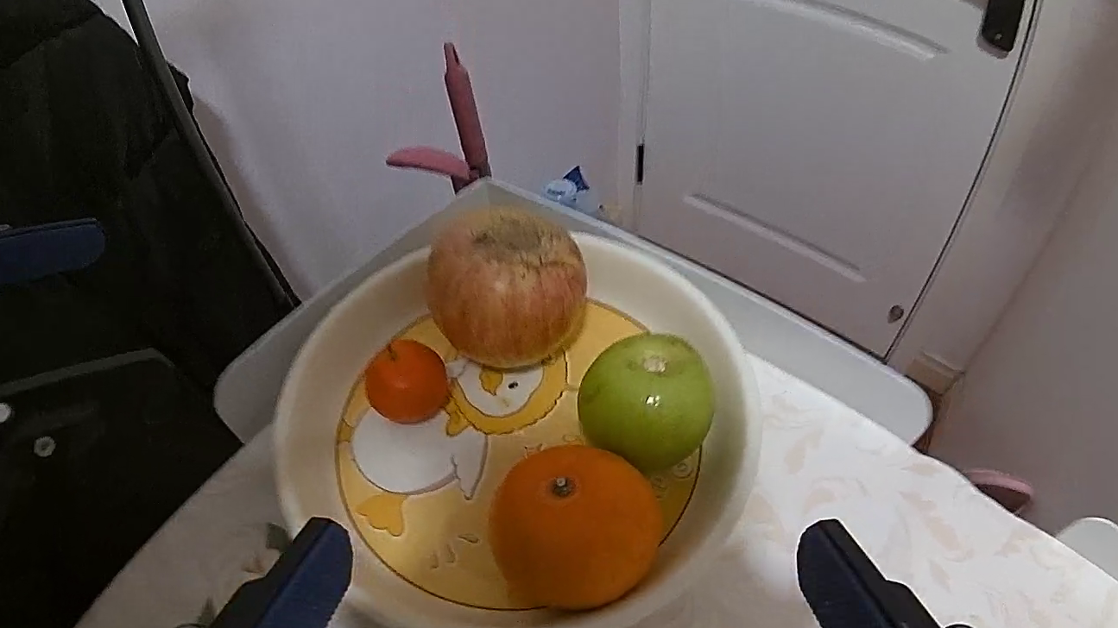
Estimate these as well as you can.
When passing the small tangerine at (404, 381) over to the green apple at (647, 401), does the object travel leftward in the photo?
Answer: No.
Which side of the green apple at (647, 401), right or left from the camera's view, is farther from the small tangerine at (404, 381) for a hand to reach in?
Answer: Right.
Measuring distance in pixels from the image's bottom edge, which of the green apple at (647, 401) or the large red-yellow apple at (507, 292) is closer?
Answer: The green apple.
